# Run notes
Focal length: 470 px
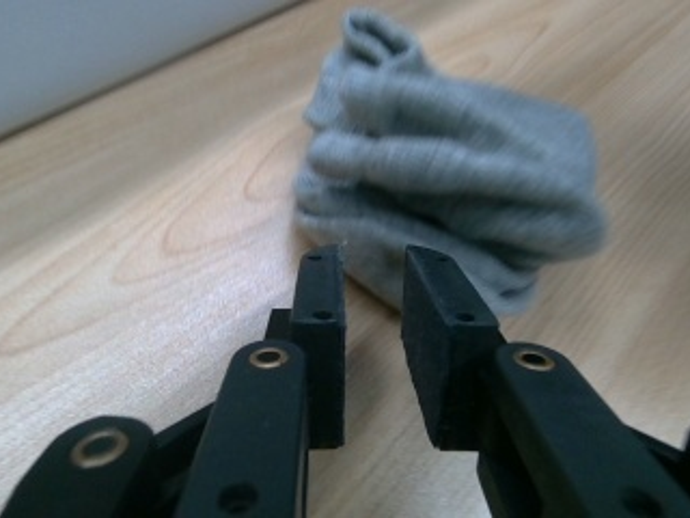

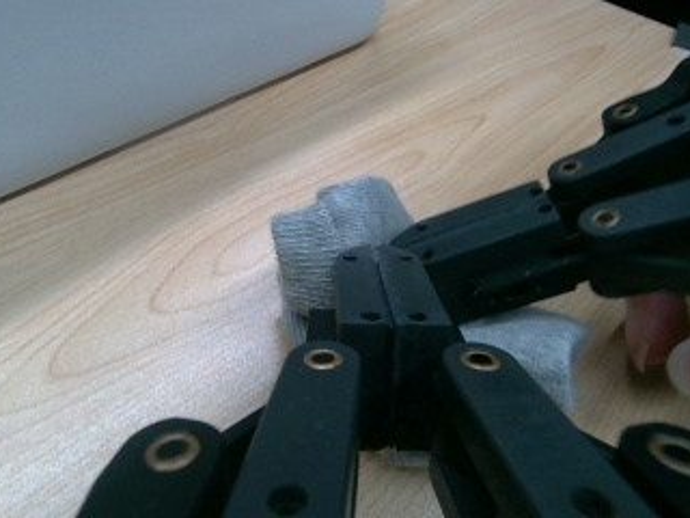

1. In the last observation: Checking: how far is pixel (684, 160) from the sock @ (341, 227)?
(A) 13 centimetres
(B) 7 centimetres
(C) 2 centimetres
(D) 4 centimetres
(B) 7 centimetres
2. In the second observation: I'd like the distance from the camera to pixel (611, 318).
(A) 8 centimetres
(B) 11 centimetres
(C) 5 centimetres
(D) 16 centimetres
(D) 16 centimetres
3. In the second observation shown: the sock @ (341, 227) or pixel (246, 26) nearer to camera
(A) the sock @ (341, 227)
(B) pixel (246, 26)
(A) the sock @ (341, 227)
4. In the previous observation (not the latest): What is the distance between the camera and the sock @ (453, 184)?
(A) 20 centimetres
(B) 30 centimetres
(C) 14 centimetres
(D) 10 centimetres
(D) 10 centimetres
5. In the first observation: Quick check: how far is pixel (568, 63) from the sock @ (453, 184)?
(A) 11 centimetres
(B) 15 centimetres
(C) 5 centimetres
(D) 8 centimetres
(B) 15 centimetres
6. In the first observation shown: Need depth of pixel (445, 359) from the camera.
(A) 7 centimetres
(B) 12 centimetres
(A) 7 centimetres
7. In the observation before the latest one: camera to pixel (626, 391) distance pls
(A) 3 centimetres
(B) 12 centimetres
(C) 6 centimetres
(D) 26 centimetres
(B) 12 centimetres
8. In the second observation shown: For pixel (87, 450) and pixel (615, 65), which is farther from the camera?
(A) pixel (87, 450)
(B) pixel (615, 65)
(B) pixel (615, 65)
